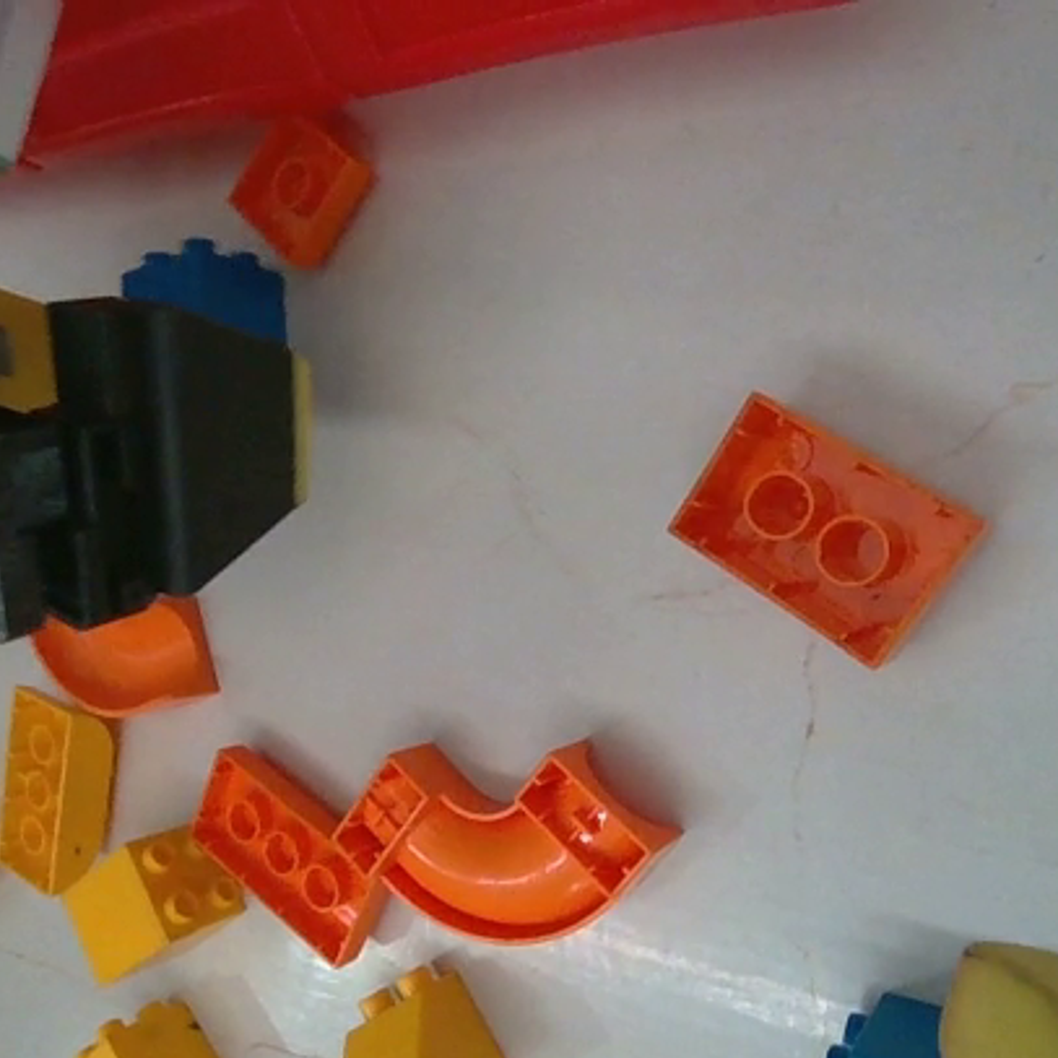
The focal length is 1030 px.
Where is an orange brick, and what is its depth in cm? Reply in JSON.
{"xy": [822, 534], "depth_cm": 19.0}
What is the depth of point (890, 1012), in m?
0.200
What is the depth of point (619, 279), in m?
0.231
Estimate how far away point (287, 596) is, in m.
0.295
